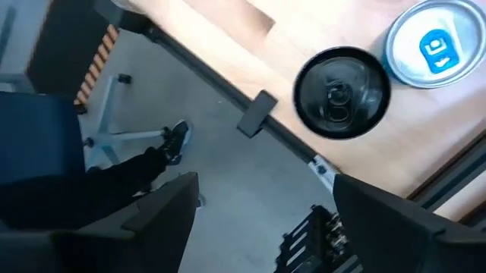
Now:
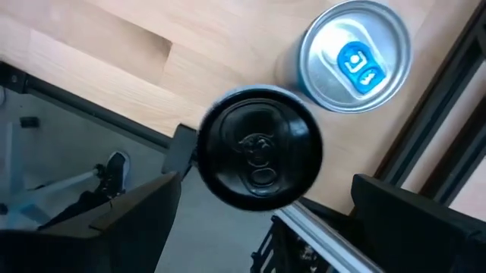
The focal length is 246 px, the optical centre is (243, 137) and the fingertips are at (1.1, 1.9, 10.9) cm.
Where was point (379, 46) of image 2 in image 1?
[460, 36]
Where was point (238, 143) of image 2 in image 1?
[326, 85]
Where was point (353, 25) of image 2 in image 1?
[440, 16]
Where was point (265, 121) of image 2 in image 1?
[349, 75]
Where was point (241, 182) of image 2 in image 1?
[320, 113]
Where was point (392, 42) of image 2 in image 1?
[474, 34]
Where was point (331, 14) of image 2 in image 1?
[422, 6]
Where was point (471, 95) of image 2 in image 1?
out of view
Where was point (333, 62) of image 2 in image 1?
[415, 44]
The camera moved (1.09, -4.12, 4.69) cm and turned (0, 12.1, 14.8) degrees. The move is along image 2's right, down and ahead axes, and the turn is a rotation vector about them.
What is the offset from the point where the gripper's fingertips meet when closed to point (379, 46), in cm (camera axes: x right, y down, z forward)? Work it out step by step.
Same point in image 1: (460, 36)
Lens distortion: small
Corrected for the turn = (460, 36) rotated by (0, -12.1, -14.8) degrees = (355, 10)
Parallax in y = 10 − 46 = -36 px
Pixels from centre = 10 − 137 = -127 px
Depth = (focal length × move down − pixels from centre × move ahead) / parallax = (246 × (-4.12) − (-127) × 4.69) / (-36) = (-1013.52 − (-595.63)) / (-36) = -417.89 / (-36) = 11.6 cm
Right of the camera = (x − centre x) × depth / focal length = (379 − 243) × 11.6 / 246 = 6.4 cm
Down from the camera = (y − centre y) × depth / focal length = (46 − 137) × 11.6 / 246 = -4.3 cm
From the fingertips = (right, down, depth) − fingertips = (6.4, -4.3, 11.6) − (1.1, 1.9, 10.9) = (5.3, -6.2, 0.7) cm
Between the fingers? no
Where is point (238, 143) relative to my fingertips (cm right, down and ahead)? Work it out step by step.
Same point in image 1: (326, 85)
Lens distortion: small
Corrected for the turn = (326, 85) rotated by (0, -12.1, -14.8) degrees = (257, 75)
Parallax in y = 75 − 143 = -68 px
Pixels from centre = 75 − 137 = -62 px
Depth = (focal length × move down − pixels from centre × move ahead) / parallax = (246 × (-4.12) − (-62) × 4.69) / (-68) = (-1013.52 − (-290.78)) / (-68) = -722.74 / (-68) = 10.6 cm
Right of the camera = (x − centre x) × depth / focal length = (238 − 243) × 10.6 / 246 = -0.2 cm
Down from the camera = (y − centre y) × depth / focal length = (143 − 137) × 10.6 / 246 = 0.3 cm
From the fingertips = (right, down, depth) − fingertips = (-0.2, 0.3, 10.6) − (1.1, 1.9, 10.9) = (-1.3, -1.6, -0.3) cm
Between the fingers? maybe
